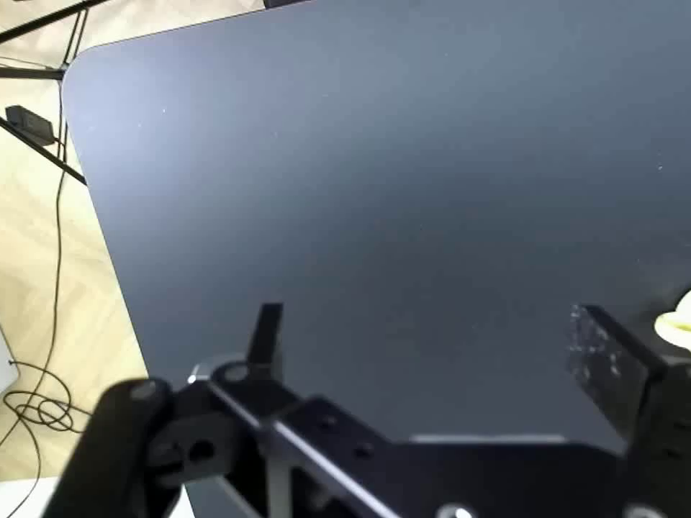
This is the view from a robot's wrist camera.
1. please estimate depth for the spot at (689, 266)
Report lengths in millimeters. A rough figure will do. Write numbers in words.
five hundred sixty millimetres
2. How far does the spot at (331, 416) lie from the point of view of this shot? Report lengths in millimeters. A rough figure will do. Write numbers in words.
ninety-four millimetres
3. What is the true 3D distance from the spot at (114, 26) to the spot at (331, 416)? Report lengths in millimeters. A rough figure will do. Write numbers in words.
one thousand four hundred seventy-six millimetres
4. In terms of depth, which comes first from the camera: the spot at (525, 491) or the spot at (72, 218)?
the spot at (525, 491)
